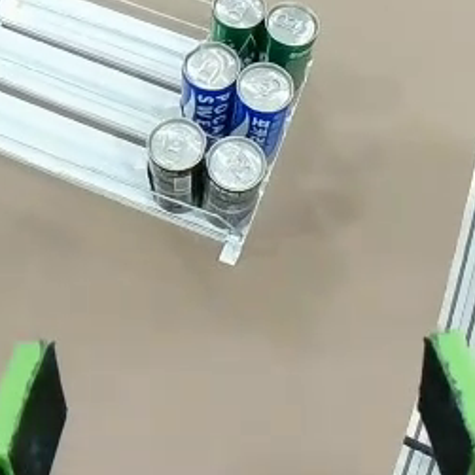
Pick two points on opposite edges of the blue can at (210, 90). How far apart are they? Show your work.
Actual size ~ 4.8 cm
Edges: (182, 90), (235, 90)
Size in pixels = 235 - 182 = 53 px
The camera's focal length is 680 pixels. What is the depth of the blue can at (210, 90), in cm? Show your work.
Depth = focal length * actual size / size in pixels = 680 * 4.8 / 53 = 61.6 cm
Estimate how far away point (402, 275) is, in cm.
68.9
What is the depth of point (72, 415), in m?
0.595
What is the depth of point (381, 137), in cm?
75.8
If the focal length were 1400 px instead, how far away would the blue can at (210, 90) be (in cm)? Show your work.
Depth = focal length * actual size / size in pixels = 1400 * 4.8 / 53 = 126.8 cm
